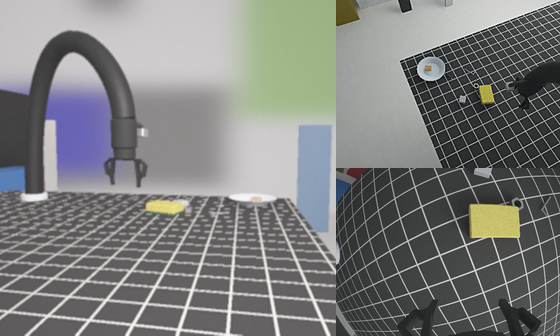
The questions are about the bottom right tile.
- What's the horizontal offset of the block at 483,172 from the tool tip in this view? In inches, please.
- 1.2 inches to the right
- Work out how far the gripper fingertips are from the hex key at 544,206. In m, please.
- approx. 0.263 metres
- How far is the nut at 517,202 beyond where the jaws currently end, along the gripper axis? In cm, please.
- approx. 8.4 centimetres
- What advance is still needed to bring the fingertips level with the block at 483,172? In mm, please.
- approx. 75 millimetres
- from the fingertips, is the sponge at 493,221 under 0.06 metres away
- no
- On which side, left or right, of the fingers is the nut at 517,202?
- right
